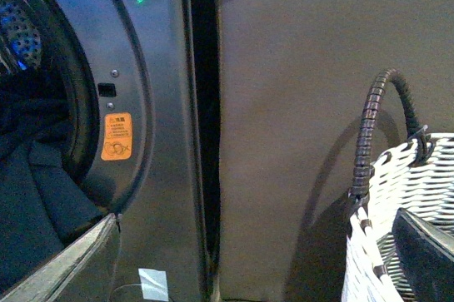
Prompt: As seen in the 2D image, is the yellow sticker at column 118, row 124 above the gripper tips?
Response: yes

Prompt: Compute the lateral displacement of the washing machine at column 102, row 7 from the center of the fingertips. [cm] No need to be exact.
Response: 12 to the left

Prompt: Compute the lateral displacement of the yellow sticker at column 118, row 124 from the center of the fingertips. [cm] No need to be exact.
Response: 13 to the left

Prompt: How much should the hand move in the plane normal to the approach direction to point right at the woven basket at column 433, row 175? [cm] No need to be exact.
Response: 22 to the right and 14 down

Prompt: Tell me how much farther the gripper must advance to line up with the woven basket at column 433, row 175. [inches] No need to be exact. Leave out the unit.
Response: 9

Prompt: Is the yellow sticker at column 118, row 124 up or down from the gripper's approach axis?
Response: down

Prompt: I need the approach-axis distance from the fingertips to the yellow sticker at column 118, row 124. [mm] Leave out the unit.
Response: 259

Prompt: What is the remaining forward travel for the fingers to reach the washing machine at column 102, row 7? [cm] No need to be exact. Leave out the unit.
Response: 26

